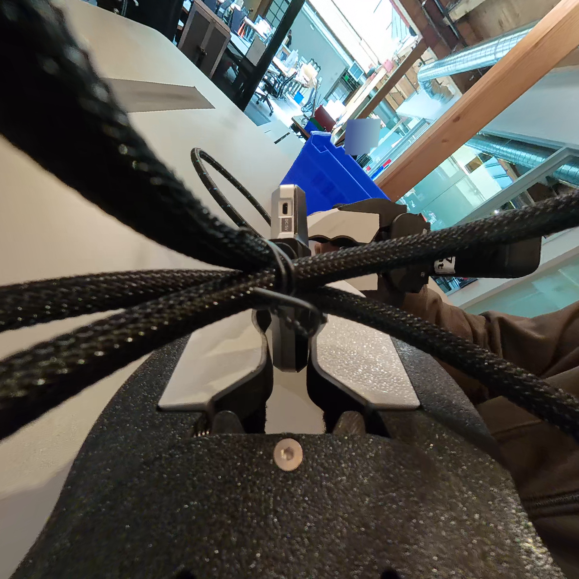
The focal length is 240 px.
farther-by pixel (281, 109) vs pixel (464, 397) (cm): 436.6
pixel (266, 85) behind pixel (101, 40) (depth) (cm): 438.9
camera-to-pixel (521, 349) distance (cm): 35.4
